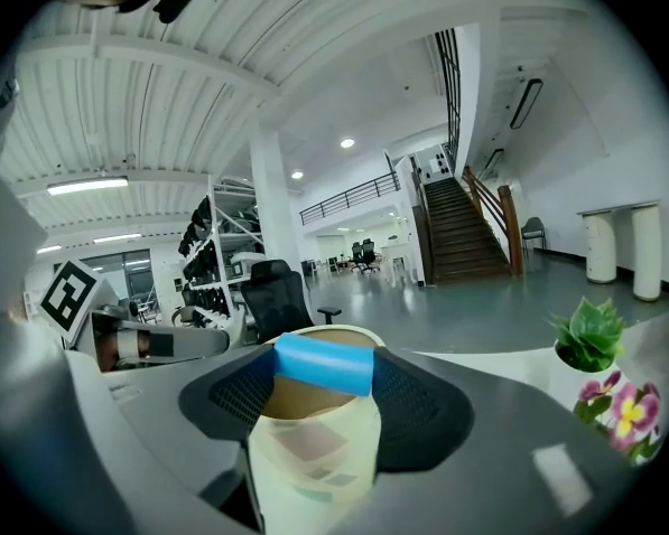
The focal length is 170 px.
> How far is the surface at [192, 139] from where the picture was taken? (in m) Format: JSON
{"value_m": 1.41}
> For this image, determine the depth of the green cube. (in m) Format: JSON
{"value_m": null}
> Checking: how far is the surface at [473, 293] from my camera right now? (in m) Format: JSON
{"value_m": 1.77}
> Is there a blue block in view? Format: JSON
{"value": true}
